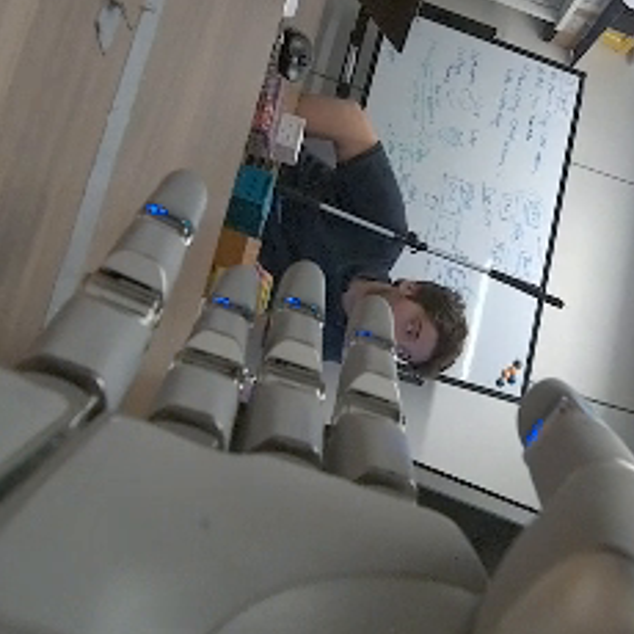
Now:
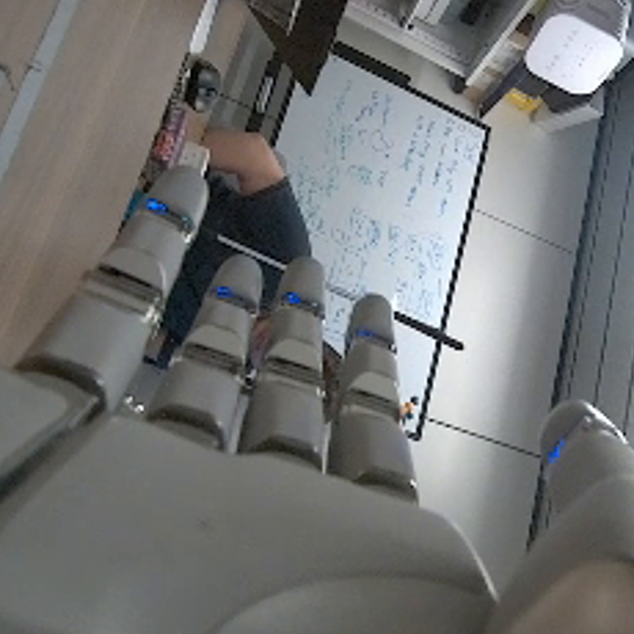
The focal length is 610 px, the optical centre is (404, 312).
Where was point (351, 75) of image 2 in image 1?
[435, 35]
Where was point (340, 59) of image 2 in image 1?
[422, 18]
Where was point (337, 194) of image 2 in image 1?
[428, 159]
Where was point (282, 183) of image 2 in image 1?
[376, 147]
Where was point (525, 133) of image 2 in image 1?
[623, 75]
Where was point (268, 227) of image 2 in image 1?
[365, 193]
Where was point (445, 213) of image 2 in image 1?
[539, 169]
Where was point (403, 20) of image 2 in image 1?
out of view
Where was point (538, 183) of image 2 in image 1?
out of view
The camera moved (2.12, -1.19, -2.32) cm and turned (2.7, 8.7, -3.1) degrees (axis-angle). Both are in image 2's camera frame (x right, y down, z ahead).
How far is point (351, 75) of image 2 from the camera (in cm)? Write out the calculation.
Same point in image 1: (435, 35)
Lens distortion: small, but non-square pixels can throw off triangulation
Estimated depth: about 227.9 cm
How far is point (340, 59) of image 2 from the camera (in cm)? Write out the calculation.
Same point in image 1: (422, 18)
Lens distortion: small, but non-square pixels can throw off triangulation
Estimated depth: about 227.6 cm
